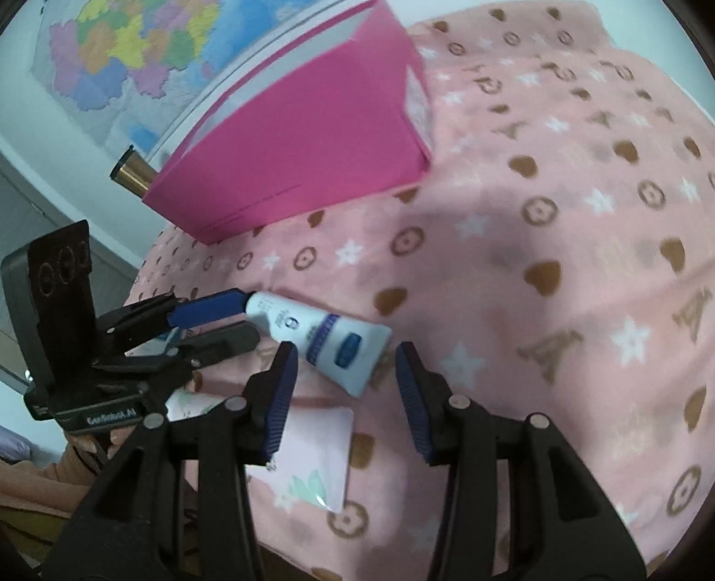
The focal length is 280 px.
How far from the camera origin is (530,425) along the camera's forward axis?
6.4cm

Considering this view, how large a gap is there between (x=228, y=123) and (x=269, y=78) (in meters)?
0.259

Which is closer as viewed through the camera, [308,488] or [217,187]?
[308,488]

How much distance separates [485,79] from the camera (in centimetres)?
19.7

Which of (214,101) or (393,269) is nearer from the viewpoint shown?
(393,269)

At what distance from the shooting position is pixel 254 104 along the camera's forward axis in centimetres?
13.3

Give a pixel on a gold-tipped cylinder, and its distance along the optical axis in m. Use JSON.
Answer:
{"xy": [131, 177], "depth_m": 0.408}

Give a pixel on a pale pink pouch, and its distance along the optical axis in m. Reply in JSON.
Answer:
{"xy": [305, 454], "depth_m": 0.121}

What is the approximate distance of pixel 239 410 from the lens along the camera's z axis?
0.243ft

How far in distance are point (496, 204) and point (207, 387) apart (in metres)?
0.239

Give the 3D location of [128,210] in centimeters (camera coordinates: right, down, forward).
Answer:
(-88.6, -30.3, 79.3)

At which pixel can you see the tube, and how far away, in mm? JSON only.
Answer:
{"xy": [328, 340], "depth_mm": 140}

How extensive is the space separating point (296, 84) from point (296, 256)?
12.4cm

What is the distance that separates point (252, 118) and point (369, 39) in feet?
0.284

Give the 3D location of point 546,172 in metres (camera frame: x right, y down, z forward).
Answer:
(0.113, -0.068, 0.129)

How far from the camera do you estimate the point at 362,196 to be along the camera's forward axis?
0.200 meters

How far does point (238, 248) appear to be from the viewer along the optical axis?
0.266m

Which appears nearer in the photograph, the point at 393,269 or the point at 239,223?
the point at 393,269

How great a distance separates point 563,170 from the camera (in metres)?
0.124

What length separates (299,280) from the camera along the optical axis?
194 millimetres
